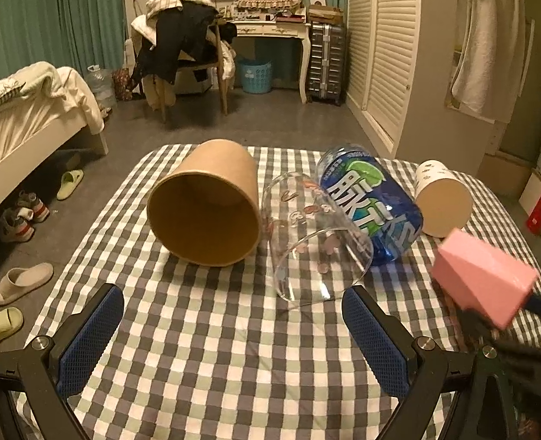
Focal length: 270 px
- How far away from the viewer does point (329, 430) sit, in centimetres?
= 12.7
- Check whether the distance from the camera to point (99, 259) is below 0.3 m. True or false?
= True
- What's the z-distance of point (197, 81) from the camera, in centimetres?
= 205.6
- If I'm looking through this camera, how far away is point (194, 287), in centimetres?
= 20.2
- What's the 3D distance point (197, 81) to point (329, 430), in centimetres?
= 244.2
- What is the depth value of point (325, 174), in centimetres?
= 25.8
